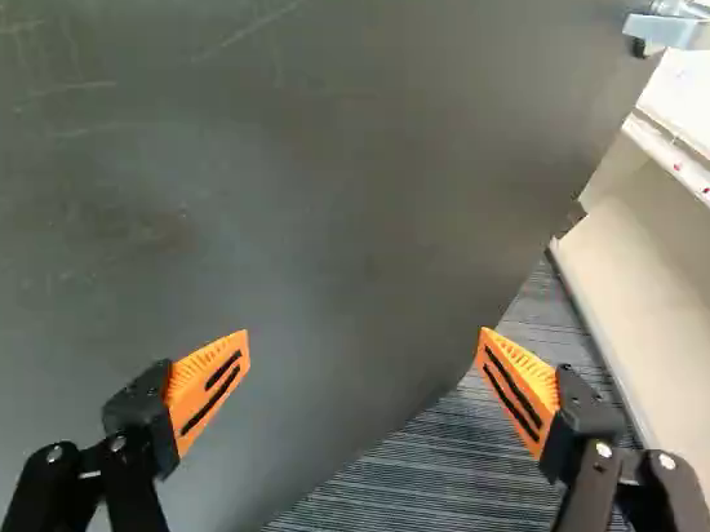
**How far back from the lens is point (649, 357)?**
94.1 cm

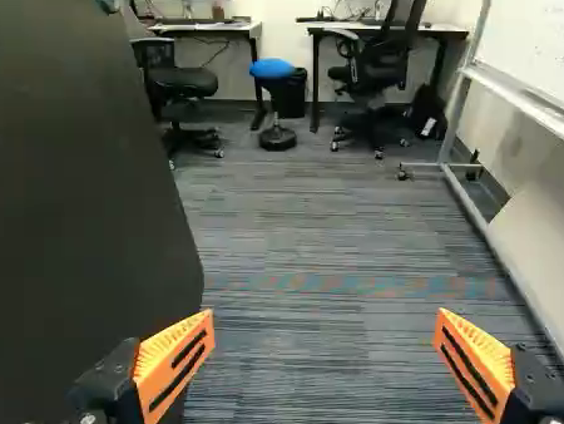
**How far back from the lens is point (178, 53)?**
317.4 cm

